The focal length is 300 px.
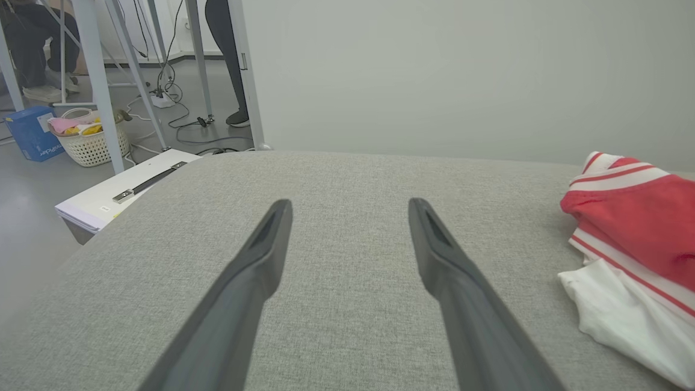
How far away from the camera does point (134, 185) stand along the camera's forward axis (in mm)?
651

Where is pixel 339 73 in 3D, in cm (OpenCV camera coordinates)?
(-1.5, -23.7, 56.0)

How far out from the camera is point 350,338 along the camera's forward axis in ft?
0.623

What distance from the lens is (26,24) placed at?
4.512 feet

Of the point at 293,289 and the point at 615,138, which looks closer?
the point at 293,289

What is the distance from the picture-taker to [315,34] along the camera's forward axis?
528 mm

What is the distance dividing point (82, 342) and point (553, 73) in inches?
27.60

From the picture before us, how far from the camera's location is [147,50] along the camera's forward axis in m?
2.061

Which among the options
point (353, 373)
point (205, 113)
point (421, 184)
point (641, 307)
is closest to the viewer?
point (353, 373)

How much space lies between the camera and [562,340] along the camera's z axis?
0.188 metres

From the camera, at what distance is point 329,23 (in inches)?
20.23

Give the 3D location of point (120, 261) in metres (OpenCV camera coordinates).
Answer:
(-0.201, 0.059, 0.249)

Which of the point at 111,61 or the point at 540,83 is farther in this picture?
the point at 111,61

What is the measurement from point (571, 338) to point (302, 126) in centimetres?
56.6

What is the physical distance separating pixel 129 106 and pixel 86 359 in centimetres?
179.1

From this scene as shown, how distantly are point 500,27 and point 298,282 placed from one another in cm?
51.9

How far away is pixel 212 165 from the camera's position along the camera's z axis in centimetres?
39.8

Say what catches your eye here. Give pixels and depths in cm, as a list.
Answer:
- garment [633, 247]: 21.5 cm
- laundry basket [89, 142]: 96.5 cm
